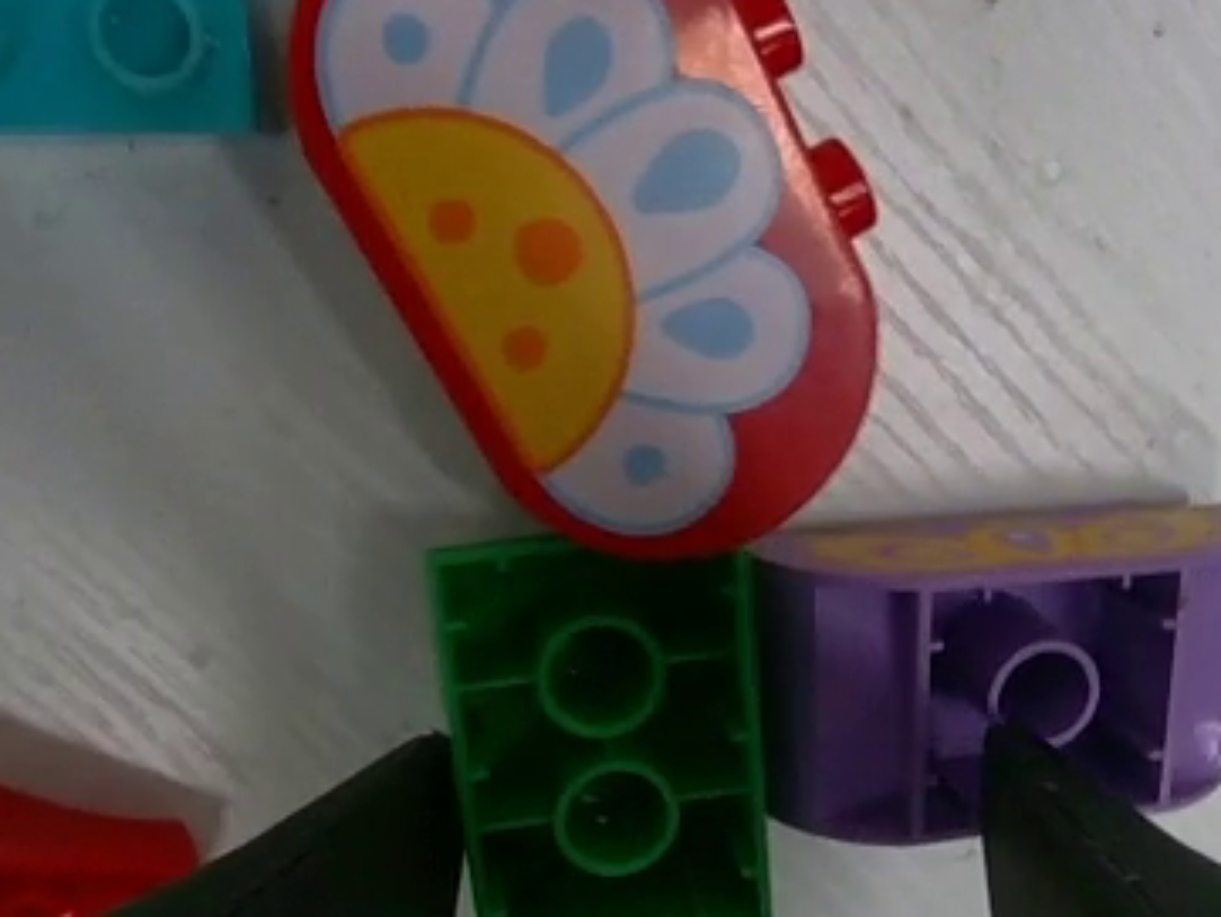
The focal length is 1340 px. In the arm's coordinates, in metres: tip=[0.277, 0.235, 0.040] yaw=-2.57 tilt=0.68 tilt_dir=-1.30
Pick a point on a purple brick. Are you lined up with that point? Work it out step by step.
Purple brick: at (1080, 627)
Where the gripper would land if lowered vertically: (721, 760)
Offset right in the image ≈ 0.041 m
Offset up in the image ≈ 0.013 m
Image right, in the arm's axes = (cos(yaw), sin(yaw)) = (cos(-2.57), sin(-2.57)) = (-0.841, -0.541)
Image up, in the arm's axes = (-sin(yaw), cos(yaw)) = (0.541, -0.841)
Move = offset right × image right + offset up × image up = 0.041 × (-0.841, -0.541) + 0.013 × (0.541, -0.841) = (-0.027, -0.033) m
Target = tip + move = (0.277, 0.235) + (-0.027, -0.033) = (0.250, 0.202) m
Length of the move = √((-0.027)² + (-0.033)²) = 0.043 m
Lined up (within 0.02 m)? 0.043 ≥ 0.02, so no
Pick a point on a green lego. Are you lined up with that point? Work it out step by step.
Green lego: at (593, 671)
Where the gripper would land if lowered vertically: (721, 760)
Offset right in the image ≈ -0.014 m
Offset up in the image ≈ 0.012 m
Image right, in the arm's axes = (cos(yaw), sin(yaw)) = (cos(-2.57), sin(-2.57)) = (-0.841, -0.541)
Image up, in the arm's axes = (-sin(yaw), cos(yaw)) = (0.541, -0.841)
Move = offset right × image right + offset up × image up = -0.014 × (-0.841, -0.541) + 0.012 × (0.541, -0.841) = (0.018, -0.003) m
Target = tip + move = (0.277, 0.235) + (0.018, -0.003) = (0.295, 0.232) m
Length of the move = √(0.018² + (-0.003)²) = 0.018 m
Lined up (within 0.02 m)? 0.018 < 0.02, so yes
